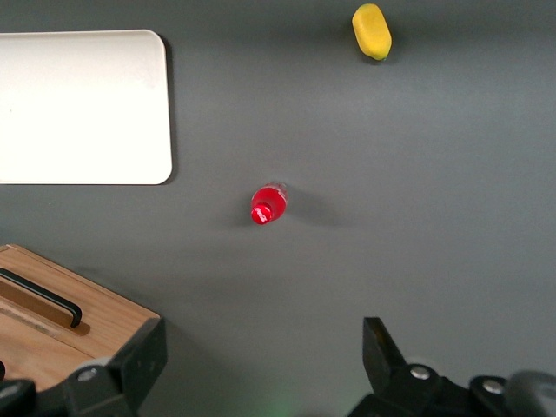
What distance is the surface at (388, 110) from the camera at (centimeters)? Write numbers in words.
fifty-eight centimetres
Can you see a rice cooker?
nope
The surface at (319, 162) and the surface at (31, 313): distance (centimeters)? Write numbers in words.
fifty-four centimetres
